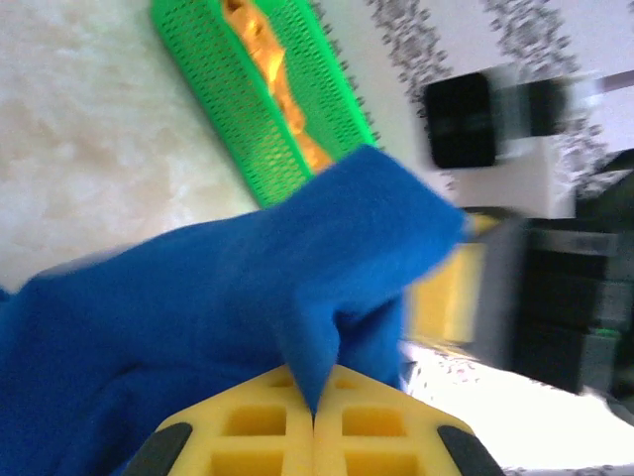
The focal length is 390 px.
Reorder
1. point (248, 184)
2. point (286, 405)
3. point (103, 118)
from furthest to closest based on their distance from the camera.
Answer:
point (248, 184) → point (103, 118) → point (286, 405)

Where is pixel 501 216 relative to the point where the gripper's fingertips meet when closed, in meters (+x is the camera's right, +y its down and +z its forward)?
(0.073, -0.044, 0.056)

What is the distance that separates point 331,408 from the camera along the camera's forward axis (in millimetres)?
70

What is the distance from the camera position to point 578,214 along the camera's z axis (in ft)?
0.692

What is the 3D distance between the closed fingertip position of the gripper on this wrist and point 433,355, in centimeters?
67.7

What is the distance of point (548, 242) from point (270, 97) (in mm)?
291

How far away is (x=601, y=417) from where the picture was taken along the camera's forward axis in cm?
61.6

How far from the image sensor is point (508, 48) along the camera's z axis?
1.675 feet

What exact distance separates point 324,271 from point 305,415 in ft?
0.091

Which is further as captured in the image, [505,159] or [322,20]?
[322,20]

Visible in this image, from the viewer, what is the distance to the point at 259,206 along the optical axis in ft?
1.565

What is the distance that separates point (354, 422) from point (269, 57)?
1.200ft

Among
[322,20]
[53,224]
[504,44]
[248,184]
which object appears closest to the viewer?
[53,224]

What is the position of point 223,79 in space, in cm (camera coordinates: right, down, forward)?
(-8.9, -16.5, 39.7)

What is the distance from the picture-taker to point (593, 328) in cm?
14.3

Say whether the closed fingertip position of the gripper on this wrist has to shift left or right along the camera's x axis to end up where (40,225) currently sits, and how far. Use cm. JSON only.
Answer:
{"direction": "left", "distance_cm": 18.4}

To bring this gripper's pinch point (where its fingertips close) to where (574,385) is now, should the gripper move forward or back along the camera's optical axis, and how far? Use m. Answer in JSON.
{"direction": "forward", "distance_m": 0.050}

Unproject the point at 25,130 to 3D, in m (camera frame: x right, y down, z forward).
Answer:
(-0.202, -0.079, 0.273)

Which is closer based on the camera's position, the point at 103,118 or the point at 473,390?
the point at 103,118

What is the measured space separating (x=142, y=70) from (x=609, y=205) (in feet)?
1.319

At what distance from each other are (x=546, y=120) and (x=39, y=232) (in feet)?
0.990

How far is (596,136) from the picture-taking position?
0.502 m

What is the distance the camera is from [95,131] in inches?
12.60

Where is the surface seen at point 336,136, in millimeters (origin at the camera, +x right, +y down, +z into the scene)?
(41, -164, 611)

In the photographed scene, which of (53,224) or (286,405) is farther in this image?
(53,224)

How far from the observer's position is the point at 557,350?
0.147 m

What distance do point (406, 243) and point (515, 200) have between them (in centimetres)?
12.5
